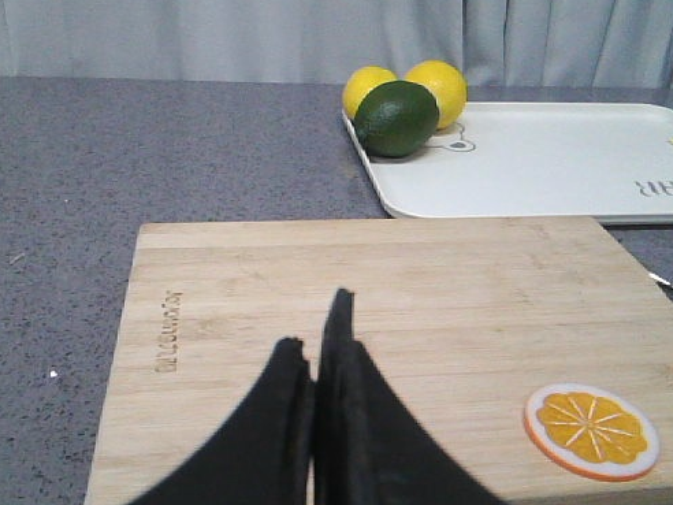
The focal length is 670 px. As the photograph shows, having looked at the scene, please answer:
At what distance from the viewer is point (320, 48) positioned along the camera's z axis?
0.796m

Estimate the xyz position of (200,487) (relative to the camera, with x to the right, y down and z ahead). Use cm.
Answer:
(-1.4, 2.5, 7.2)

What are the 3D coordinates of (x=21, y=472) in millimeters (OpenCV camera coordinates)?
(-137, 95, 294)

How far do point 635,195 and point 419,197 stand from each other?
7.43 inches

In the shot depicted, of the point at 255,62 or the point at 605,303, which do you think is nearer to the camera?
the point at 605,303

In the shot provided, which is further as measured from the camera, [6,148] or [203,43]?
[203,43]

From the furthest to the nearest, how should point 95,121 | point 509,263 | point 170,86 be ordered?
point 170,86, point 95,121, point 509,263

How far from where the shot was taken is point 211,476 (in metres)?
0.074

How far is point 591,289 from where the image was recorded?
1.381 feet

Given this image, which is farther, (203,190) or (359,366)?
(203,190)

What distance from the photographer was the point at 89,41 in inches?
29.68

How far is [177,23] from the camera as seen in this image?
757mm

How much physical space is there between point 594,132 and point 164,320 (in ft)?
1.736

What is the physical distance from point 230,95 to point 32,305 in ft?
1.395

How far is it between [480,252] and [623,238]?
5.39 inches

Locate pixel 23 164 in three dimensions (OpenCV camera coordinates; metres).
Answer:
(-0.263, -0.074, 0.562)

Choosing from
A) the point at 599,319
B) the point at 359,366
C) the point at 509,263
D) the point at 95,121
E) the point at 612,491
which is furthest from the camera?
the point at 95,121

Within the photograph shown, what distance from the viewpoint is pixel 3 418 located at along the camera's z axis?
0.320 metres

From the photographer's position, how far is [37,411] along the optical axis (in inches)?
12.78

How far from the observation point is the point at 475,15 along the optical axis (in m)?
0.795

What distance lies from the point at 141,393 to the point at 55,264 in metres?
0.160

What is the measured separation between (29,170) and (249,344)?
1.030 feet

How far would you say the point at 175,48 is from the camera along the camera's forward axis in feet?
2.533
